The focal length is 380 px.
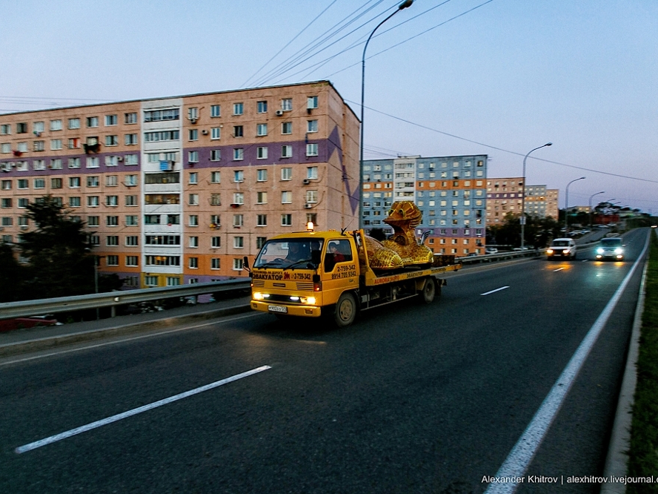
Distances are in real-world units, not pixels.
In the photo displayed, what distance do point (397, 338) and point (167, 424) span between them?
4523mm

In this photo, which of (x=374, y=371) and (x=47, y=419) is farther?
(x=374, y=371)

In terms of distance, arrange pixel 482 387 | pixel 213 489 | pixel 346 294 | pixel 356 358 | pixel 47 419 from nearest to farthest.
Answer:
pixel 213 489 → pixel 47 419 → pixel 482 387 → pixel 356 358 → pixel 346 294

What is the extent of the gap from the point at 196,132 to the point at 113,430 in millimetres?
41042

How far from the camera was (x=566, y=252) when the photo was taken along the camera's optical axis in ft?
102

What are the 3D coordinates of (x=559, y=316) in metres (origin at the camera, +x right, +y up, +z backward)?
(5.42, -1.63, -9.29)

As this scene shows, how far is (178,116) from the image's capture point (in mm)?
40665

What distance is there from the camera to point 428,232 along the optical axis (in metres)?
12.1

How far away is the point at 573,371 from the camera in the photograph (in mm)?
5505

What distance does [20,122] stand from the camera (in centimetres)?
4467

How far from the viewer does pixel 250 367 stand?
18.2ft

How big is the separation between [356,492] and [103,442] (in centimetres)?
235

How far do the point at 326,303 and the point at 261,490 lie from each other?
4.97 meters

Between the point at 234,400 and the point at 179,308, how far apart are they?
660cm

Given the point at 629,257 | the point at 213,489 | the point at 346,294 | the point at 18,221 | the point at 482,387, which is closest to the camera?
the point at 213,489

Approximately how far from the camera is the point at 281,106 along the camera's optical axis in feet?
125

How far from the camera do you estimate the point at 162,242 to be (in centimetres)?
4159

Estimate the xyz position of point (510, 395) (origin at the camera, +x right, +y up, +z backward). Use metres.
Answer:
(2.13, -1.75, -4.62)

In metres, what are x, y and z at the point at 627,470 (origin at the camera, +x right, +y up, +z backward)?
(2.16, -1.61, -2.86)

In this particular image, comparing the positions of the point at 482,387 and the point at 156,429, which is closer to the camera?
the point at 156,429

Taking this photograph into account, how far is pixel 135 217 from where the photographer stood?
41913 mm

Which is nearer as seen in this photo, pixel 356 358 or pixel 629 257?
pixel 356 358

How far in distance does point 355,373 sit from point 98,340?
5.15m
